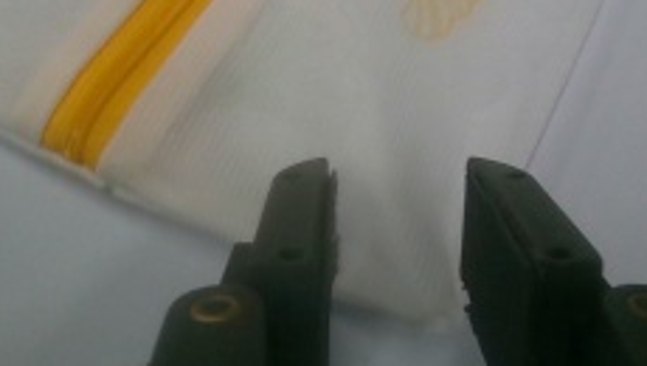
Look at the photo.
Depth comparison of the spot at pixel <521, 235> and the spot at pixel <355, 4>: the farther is the spot at pixel <355, 4>.
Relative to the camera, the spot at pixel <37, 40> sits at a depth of 5.1 inches.
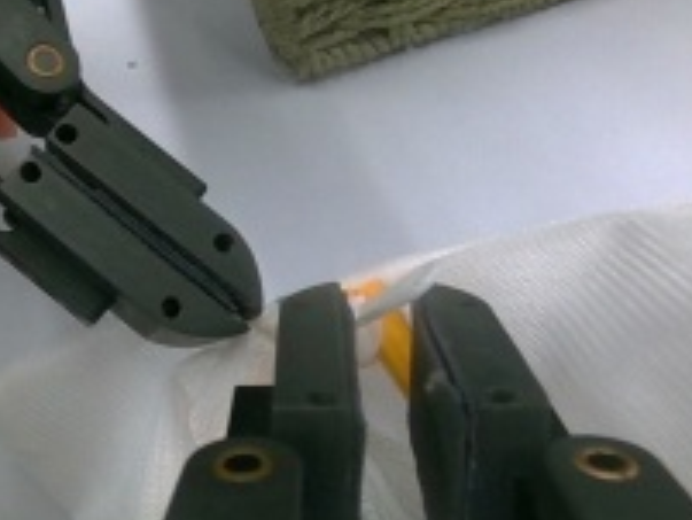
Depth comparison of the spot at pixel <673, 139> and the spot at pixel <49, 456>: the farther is the spot at pixel <673, 139>.
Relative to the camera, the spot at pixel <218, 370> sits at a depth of 6.3 inches.
